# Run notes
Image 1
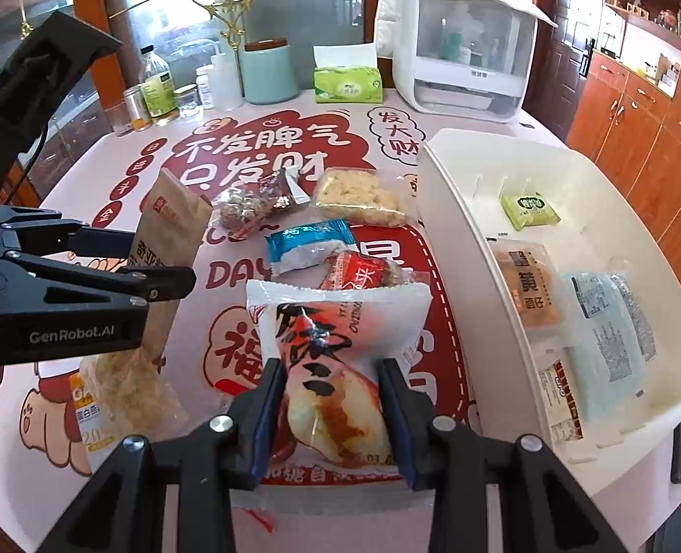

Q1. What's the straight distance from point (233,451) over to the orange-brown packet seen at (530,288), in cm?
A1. 22.2

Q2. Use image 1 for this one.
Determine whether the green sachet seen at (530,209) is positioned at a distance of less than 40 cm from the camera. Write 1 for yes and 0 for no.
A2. 1

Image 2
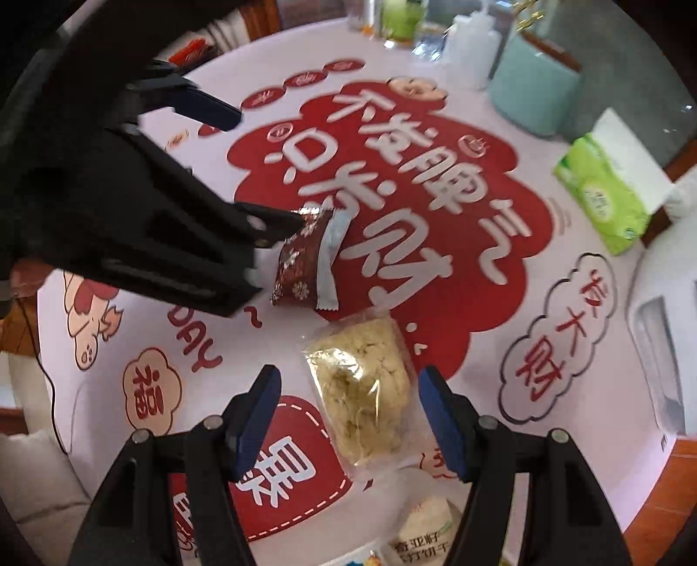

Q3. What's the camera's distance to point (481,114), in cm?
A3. 24.9

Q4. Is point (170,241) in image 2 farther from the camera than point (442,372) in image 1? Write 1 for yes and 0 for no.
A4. 0

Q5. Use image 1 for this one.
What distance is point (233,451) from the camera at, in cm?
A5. 6.6

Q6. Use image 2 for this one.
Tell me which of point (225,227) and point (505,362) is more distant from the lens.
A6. point (505,362)

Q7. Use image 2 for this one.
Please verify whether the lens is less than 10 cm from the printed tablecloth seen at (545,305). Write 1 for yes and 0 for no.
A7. 0

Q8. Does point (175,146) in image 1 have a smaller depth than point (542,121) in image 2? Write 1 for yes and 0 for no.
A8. 0

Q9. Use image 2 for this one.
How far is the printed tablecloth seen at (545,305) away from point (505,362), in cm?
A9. 6.7

